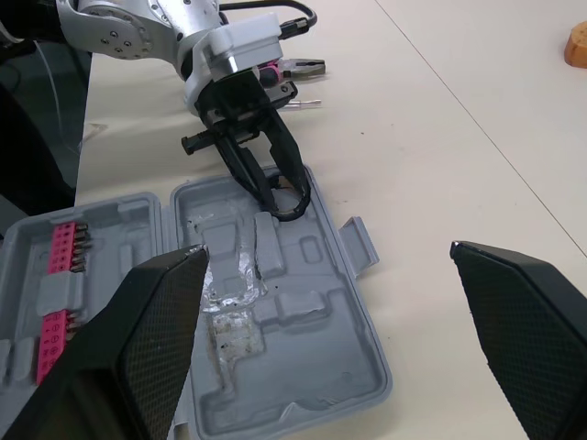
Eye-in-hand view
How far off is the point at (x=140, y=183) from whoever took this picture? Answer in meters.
0.341 meters
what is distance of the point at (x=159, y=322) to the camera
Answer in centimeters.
7.0 centimeters
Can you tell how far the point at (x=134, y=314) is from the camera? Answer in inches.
2.5 inches
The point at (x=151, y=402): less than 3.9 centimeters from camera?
No
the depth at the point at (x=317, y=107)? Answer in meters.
0.405 meters
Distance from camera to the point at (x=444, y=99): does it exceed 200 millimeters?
Yes
